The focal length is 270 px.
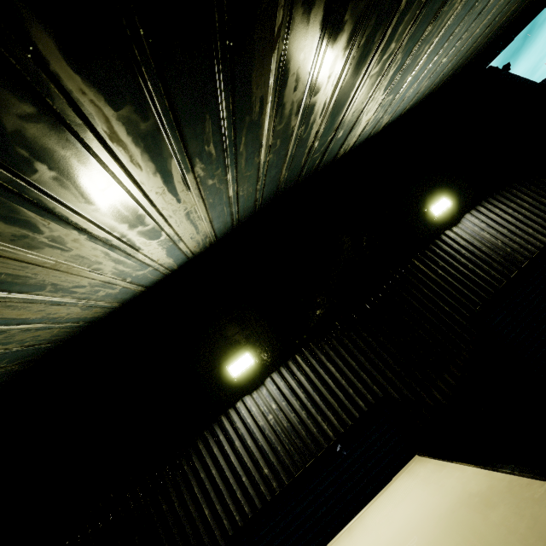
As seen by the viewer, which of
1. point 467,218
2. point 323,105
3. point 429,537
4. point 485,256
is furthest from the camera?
point 467,218

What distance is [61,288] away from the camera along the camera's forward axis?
2.85 m

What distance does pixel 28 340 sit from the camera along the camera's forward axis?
341 cm

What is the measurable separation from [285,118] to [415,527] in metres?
3.86

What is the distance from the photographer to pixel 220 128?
90.2 inches

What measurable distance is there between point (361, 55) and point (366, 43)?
0.12 meters

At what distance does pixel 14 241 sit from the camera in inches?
74.6

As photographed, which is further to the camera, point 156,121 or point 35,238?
point 35,238

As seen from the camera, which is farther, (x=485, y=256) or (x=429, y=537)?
(x=485, y=256)

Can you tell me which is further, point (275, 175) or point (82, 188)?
point (275, 175)

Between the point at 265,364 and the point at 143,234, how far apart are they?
3.00 meters

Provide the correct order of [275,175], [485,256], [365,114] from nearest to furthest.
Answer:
1. [275,175]
2. [365,114]
3. [485,256]

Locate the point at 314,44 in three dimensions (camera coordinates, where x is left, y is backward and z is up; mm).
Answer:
(-327, -2158, 1804)

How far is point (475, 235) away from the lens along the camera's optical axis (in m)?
5.36

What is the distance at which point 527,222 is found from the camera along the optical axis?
5340 mm

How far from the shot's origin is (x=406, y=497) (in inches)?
113

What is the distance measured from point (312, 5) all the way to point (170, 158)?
4.73 feet

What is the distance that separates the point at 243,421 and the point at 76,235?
3667 mm

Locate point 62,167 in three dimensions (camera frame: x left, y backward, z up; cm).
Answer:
(127, -165, 64)

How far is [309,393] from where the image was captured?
448 centimetres

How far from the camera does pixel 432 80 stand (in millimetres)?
5059

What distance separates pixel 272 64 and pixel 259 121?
561 millimetres

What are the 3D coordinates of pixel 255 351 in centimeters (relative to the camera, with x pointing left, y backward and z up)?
(31, -491, -142)
